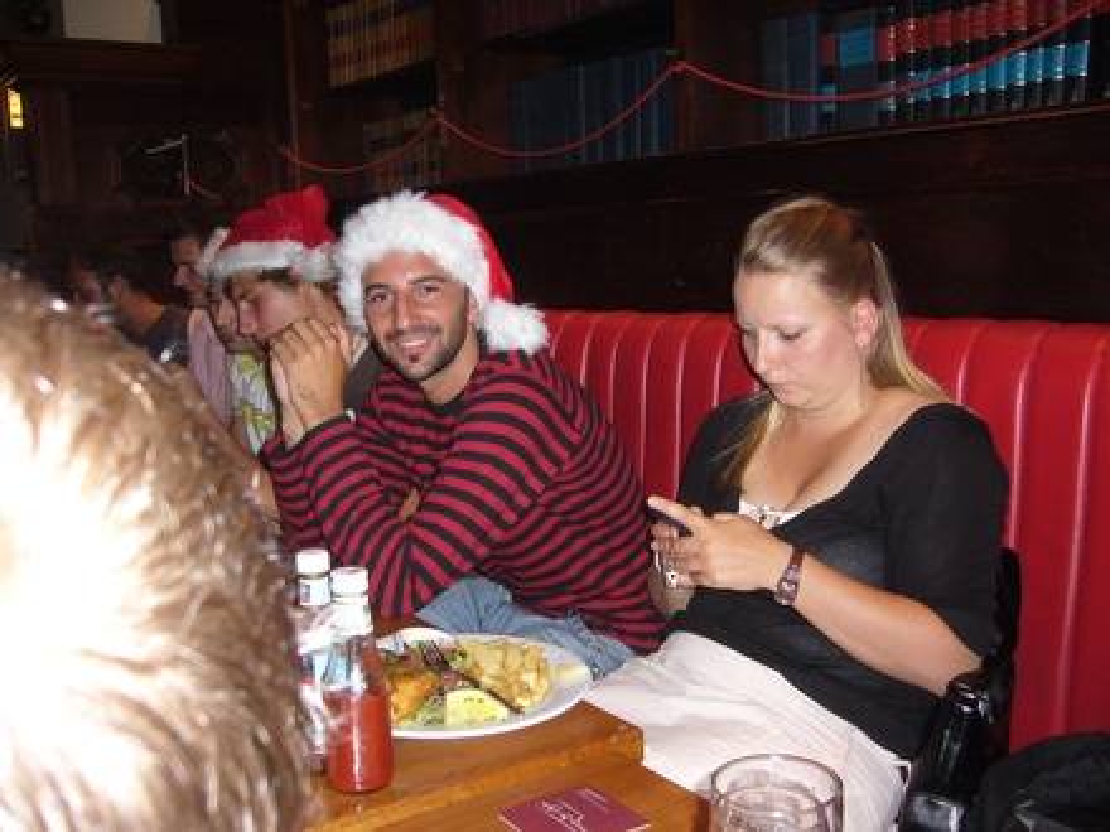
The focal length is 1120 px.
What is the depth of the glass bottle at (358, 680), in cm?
99.7
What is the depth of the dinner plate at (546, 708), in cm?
119.3
